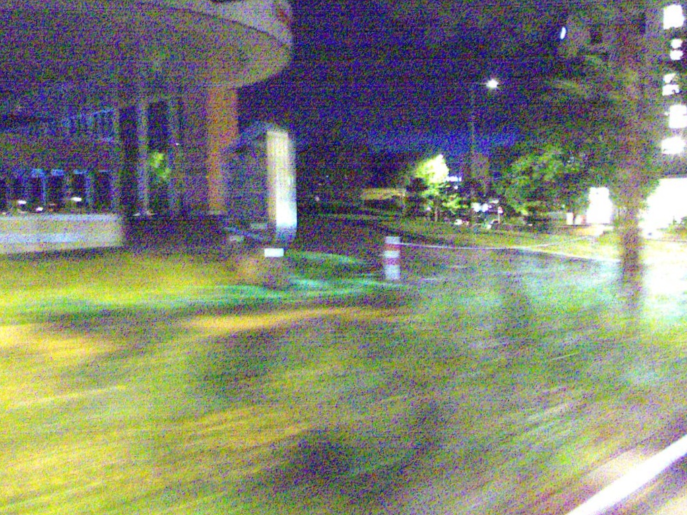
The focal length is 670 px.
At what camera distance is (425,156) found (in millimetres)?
75055

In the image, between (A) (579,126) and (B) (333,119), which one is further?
(B) (333,119)

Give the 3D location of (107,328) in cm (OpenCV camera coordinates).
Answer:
(-279, 81, 763)

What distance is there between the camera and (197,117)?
5170cm

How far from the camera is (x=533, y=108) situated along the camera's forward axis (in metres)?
57.0

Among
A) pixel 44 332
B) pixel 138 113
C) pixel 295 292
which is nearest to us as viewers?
pixel 44 332

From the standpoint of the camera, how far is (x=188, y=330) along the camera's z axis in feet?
25.4

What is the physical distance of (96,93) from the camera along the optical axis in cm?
5356

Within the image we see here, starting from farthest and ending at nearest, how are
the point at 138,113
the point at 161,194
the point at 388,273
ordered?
the point at 161,194
the point at 138,113
the point at 388,273

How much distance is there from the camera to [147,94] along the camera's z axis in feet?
179

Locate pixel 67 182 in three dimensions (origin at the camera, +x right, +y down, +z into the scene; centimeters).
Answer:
(-2878, -750, 6624)

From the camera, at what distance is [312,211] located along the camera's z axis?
44527 mm

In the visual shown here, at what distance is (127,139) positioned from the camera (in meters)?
67.6

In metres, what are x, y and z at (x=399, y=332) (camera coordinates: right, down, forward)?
(0.56, 0.75, 7.22)

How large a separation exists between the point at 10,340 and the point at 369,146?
69464 millimetres

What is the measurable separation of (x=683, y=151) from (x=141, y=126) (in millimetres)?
47806

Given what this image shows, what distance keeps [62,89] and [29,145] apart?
6202 millimetres

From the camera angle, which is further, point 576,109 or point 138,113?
point 138,113

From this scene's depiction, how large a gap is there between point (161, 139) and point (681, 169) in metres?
46.6

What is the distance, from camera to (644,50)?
8.52 m

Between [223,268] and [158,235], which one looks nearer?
[223,268]

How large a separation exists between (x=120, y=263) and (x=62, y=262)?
3.78ft

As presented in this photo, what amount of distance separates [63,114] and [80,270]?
197 ft
